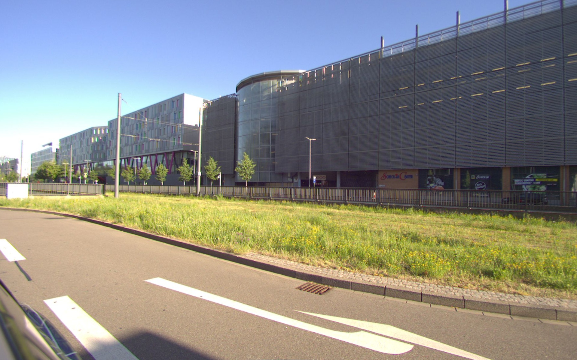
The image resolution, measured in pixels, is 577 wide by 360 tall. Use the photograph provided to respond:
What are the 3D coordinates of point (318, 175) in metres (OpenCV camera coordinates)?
(7.20, -0.71, 63.16)

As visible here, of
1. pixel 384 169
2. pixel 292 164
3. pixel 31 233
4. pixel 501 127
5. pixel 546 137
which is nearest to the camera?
pixel 31 233

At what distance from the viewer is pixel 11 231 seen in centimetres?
936

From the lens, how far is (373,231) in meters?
9.40

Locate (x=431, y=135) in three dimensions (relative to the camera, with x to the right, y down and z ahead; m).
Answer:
(20.79, -5.95, 42.30)

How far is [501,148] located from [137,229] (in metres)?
41.5

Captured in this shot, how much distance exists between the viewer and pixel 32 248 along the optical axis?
6983 millimetres

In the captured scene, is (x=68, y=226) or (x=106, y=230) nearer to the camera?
(x=106, y=230)

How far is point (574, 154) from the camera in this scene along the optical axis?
32356mm

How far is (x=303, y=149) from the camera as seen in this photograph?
192 feet

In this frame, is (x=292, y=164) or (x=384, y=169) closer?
(x=384, y=169)

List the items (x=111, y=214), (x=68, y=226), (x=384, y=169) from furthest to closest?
1. (x=384, y=169)
2. (x=111, y=214)
3. (x=68, y=226)

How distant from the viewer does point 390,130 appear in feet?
151

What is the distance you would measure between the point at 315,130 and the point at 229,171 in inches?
1033

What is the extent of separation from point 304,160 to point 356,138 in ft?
36.7

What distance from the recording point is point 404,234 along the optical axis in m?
9.21

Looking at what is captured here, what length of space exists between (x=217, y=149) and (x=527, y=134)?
61831 mm

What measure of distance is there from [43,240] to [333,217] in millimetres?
11195

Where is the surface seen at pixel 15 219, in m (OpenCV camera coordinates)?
(-11.25, 1.66, 12.55)

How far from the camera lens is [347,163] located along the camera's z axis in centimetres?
5203

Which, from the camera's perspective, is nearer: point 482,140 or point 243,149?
point 482,140

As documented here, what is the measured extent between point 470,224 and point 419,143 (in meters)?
33.1

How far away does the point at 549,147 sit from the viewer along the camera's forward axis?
1327 inches
